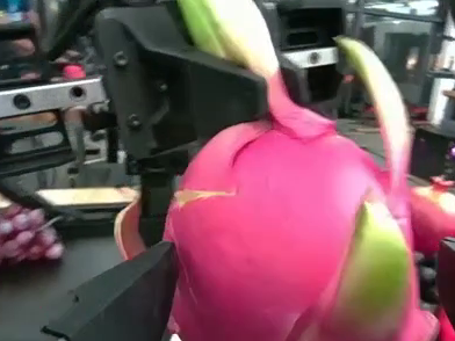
**Figure out the three-component gripper-frame offset to the pink dragon fruit @ (300, 320). In centimeters, please. A rough figure will do.**
Left 1 cm, down 1 cm, back 2 cm

